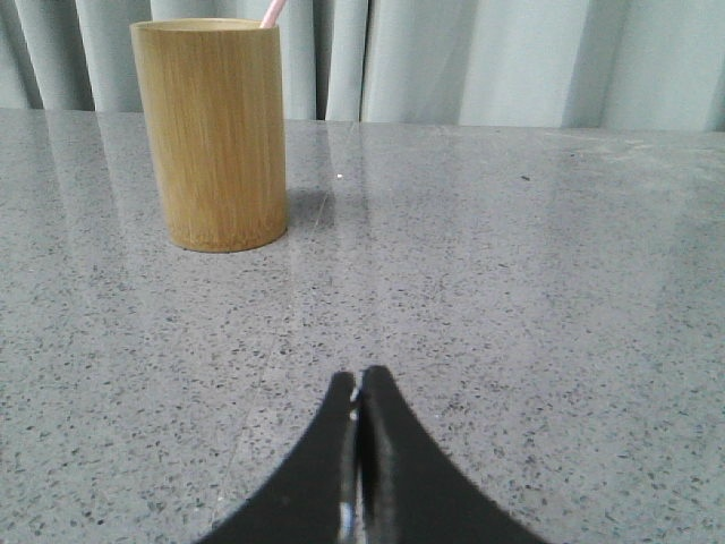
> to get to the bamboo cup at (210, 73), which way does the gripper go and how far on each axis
It's 8.3cm to the left, 5.9cm up and 21.3cm forward.
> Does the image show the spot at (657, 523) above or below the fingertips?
In the image, the spot at (657, 523) is below the fingertips.
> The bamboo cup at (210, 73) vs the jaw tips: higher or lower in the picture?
The bamboo cup at (210, 73) is higher in the picture.
